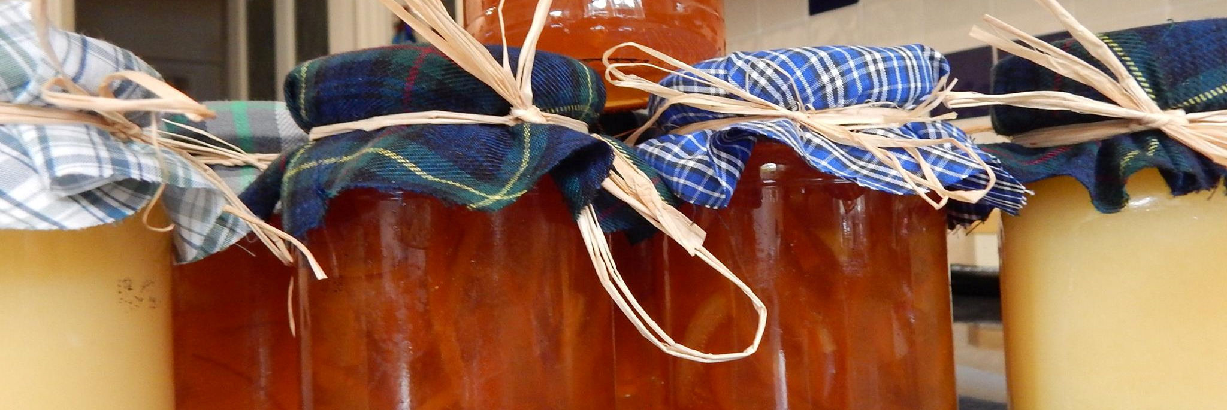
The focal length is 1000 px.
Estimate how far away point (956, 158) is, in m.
0.247
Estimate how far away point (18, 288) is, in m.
0.221
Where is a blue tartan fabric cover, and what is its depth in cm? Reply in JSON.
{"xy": [437, 148], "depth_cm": 22.6}
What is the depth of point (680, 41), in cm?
32.8
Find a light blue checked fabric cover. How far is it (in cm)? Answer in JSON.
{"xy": [807, 92], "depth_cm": 24.7}
